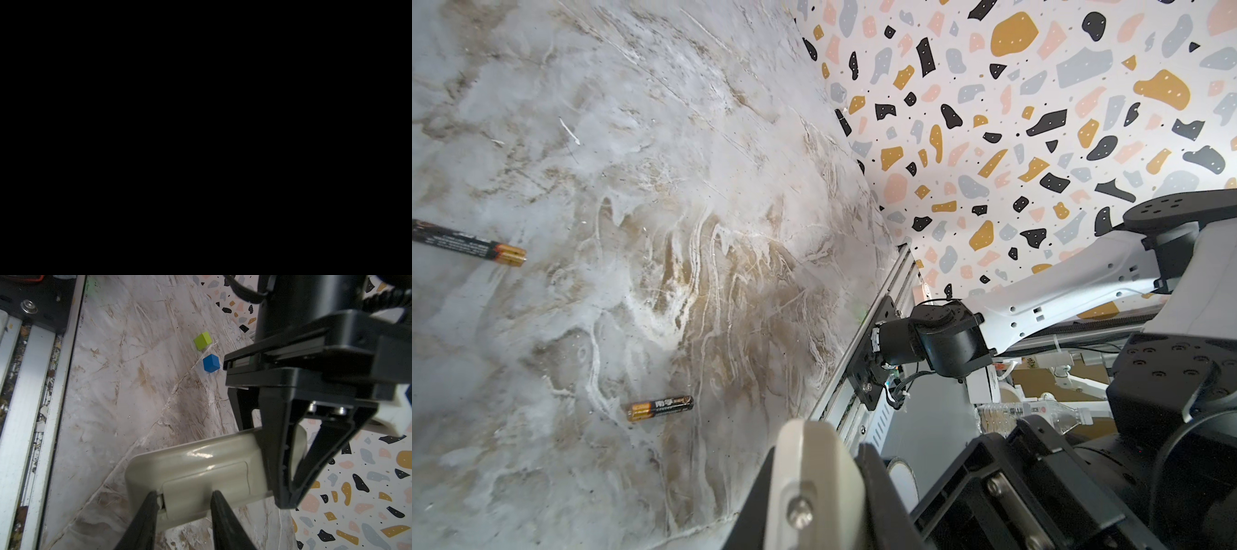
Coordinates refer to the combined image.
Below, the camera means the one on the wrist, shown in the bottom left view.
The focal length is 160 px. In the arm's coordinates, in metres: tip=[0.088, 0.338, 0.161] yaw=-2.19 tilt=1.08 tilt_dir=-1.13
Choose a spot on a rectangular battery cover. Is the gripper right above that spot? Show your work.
Rectangular battery cover: at (205, 481)
Spot straight below the gripper: (182, 499)
Error right in the image ≈ 0.011 m
Error up in the image ≈ 0.009 m
Image right, in the arm's axes = (cos(yaw), sin(yaw)) = (cos(-2.19), sin(-2.19)) = (-0.580, -0.814)
Image up, in the arm's axes = (-sin(yaw), cos(yaw)) = (0.814, -0.580)
Move = error right × image right + error up × image up = 0.011 × (-0.580, -0.814) + 0.009 × (0.814, -0.580) = (0.001, -0.014) m
Target = tip + move = (0.088, 0.338) + (0.001, -0.014) = (0.089, 0.324) m
Length of the move = √(0.001² + (-0.014)²) = 0.014 m
Lined up (within 0.02 m)? 0.014 < 0.02, so yes
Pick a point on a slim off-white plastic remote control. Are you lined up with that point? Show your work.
Slim off-white plastic remote control: at (195, 462)
Spot straight below the gripper: (182, 499)
Error right in the image ≈ 0.004 m
Error up in the image ≈ 0.019 m
Image right, in the arm's axes = (cos(yaw), sin(yaw)) = (cos(-2.19), sin(-2.19)) = (-0.580, -0.814)
Image up, in the arm's axes = (-sin(yaw), cos(yaw)) = (0.814, -0.580)
Move = error right × image right + error up × image up = 0.004 × (-0.580, -0.814) + 0.019 × (0.814, -0.580) = (0.013, -0.014) m
Target = tip + move = (0.088, 0.338) + (0.013, -0.014) = (0.101, 0.324) m
Length of the move = √(0.013² + (-0.014)²) = 0.019 m
Lined up (within 0.02 m)? 0.019 < 0.02, so yes
